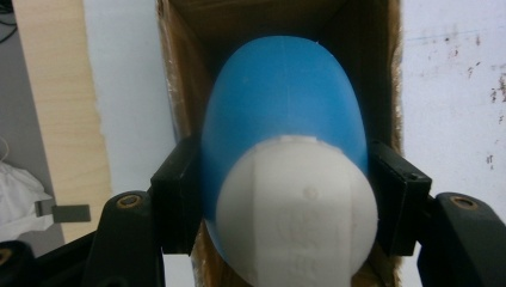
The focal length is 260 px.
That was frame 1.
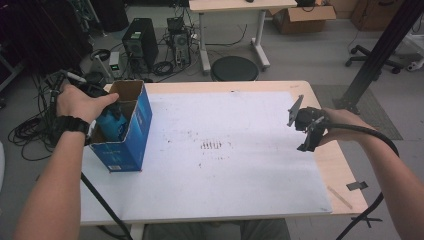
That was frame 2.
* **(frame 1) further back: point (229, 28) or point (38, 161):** point (38, 161)
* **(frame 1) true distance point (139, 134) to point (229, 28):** 18 cm
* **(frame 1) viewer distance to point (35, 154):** 102 cm
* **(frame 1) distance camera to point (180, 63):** 12 cm
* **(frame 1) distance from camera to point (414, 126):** 27 cm
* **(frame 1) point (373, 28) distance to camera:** 12 cm
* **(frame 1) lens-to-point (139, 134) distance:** 29 cm
